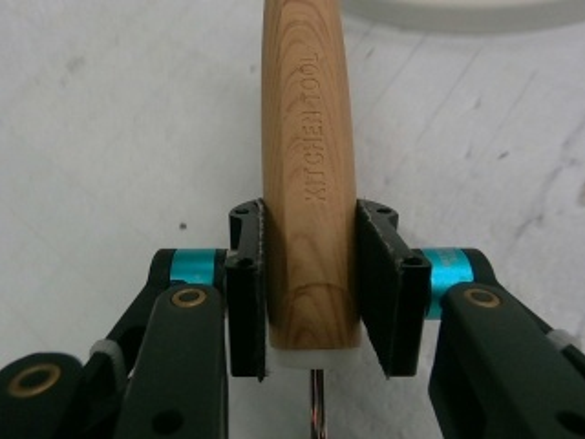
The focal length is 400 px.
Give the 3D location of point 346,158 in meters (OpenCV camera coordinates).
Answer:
(0.013, -0.015, 0.099)

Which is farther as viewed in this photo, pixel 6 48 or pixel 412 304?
pixel 6 48

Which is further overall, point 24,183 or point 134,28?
point 134,28

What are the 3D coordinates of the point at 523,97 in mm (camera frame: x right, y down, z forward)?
(75, -40, 133)

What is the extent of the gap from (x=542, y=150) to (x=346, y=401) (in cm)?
9.5

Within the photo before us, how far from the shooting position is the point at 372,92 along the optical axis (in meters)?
0.14

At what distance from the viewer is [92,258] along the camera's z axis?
13.5 cm

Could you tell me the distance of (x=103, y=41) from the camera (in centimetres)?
17.4

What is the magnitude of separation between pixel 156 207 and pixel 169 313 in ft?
0.27

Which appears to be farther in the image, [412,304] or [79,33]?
[79,33]

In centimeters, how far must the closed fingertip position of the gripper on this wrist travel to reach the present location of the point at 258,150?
4.4

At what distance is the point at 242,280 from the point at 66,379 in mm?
31

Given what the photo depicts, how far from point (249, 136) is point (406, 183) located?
57 millimetres

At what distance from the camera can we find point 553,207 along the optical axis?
0.12m

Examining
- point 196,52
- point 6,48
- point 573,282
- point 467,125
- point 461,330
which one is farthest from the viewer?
point 6,48

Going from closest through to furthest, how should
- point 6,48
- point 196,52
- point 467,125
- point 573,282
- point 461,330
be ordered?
1. point 461,330
2. point 573,282
3. point 467,125
4. point 196,52
5. point 6,48

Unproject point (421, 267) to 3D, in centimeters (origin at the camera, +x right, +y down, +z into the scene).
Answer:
(2.2, 0.8, 7.1)

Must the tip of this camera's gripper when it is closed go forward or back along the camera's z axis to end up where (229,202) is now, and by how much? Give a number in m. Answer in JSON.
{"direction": "forward", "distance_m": 0.022}

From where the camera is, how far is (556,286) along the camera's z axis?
4.39 inches

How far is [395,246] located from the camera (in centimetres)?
7.7

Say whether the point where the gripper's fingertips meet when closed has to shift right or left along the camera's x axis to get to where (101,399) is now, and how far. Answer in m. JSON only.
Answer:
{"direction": "left", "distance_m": 0.030}

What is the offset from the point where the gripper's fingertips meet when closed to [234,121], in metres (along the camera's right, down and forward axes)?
(-0.023, -0.043, 0.034)

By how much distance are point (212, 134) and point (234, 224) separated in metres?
0.06

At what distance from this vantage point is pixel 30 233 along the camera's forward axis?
0.14 m

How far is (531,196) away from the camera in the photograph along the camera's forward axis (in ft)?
0.40

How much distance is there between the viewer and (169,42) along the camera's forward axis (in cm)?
16.7

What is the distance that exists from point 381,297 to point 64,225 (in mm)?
120
